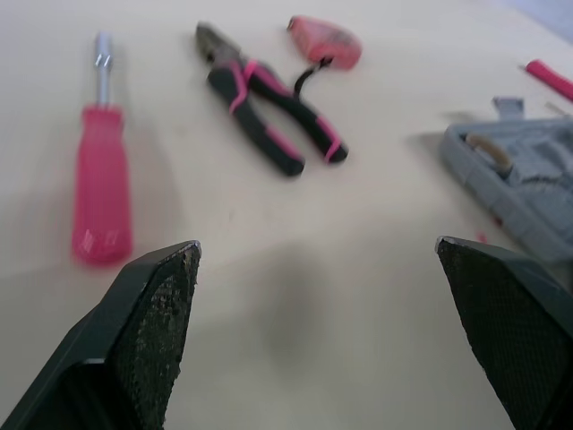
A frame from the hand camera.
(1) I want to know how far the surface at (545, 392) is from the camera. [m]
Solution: 0.061m
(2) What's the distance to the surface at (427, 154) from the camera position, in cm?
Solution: 25.8cm
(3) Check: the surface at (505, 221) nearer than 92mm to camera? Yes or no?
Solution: no
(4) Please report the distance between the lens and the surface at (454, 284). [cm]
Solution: 9.5cm
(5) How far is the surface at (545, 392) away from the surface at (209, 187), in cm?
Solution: 14.7cm
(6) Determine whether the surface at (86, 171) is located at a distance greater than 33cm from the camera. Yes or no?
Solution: no
